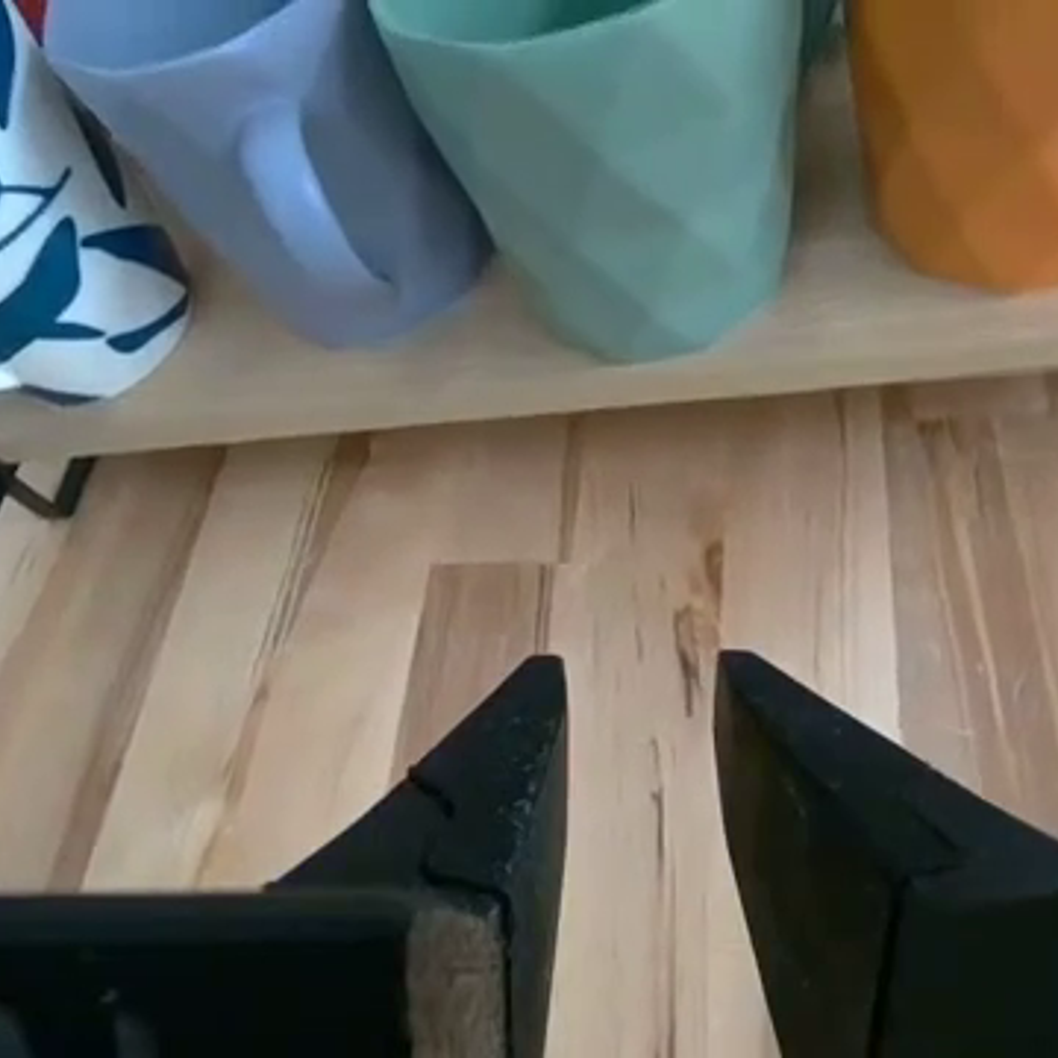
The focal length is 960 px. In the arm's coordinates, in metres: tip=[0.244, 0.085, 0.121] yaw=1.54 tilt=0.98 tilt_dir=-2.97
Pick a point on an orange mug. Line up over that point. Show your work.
Orange mug: at (1041, 104)
Going straight down, the gripper lands at: (767, 927)
Offset right in the image ≈ 0.076 m
Offset up in the image ≈ 0.121 m
Image right, in the arm's axes = (cos(yaw), sin(yaw)) = (cos(1.54), sin(1.54)) = (0.031, 1.000)
Image up, in the arm's axes = (-sin(yaw), cos(yaw)) = (-1.000, 0.031)
Move = offset right * image right + offset up * image up = 0.076 * (0.031, 1.000) + 0.121 * (-1.000, 0.031) = (-0.119, 0.080) m
New position = tip + move = (0.244, 0.085) + (-0.119, 0.080) = (0.125, 0.165) m
Distance to move = sqrt((-0.119)^2 + 0.080^2) = 0.143 m
Lined up already (within 0.02 m)? 0.143 >= 0.02, so no
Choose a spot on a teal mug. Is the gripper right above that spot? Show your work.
Teal mug: at (603, 104)
Going straight down, the gripper lands at: (767, 927)
Offset right in the image ≈ -0.004 m
Offset up in the image ≈ 0.119 m
Image right, in the arm's axes = (cos(yaw), sin(yaw)) = (cos(1.54), sin(1.54)) = (0.031, 1.000)
Image up, in the arm's axes = (-sin(yaw), cos(yaw)) = (-1.000, 0.031)
Move = offset right * image right + offset up * image up = -0.004 * (0.031, 1.000) + 0.119 * (-1.000, 0.031) = (-0.119, 0.000) m
New position = tip + move = (0.244, 0.085) + (-0.119, 0.000) = (0.125, 0.085) m
Distance to move = sqrt((-0.119)^2 + 0.000^2) = 0.119 m
Lined up (within 0.02 m)? 0.119 >= 0.02, so no
